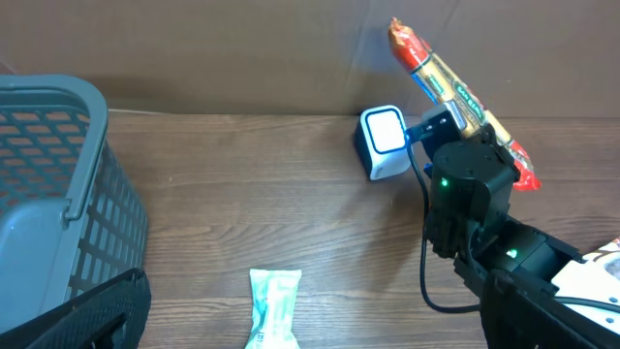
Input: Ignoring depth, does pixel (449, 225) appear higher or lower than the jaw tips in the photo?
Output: In the photo, pixel (449, 225) appears higher than the jaw tips.
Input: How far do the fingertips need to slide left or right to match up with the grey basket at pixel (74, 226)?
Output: That's 0.225 m to the left.
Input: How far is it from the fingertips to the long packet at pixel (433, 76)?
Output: The long packet at pixel (433, 76) is 0.416 m away.
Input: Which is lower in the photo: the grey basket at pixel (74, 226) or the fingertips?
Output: In the photo, the fingertips appear lower than the grey basket at pixel (74, 226).
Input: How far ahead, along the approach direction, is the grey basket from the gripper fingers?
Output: Roughly 0.172 m.
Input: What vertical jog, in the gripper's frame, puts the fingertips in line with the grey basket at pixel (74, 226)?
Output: The up/down offset of the grey basket at pixel (74, 226) from the tool axis, in the gripper frame, is 0.101 m down.
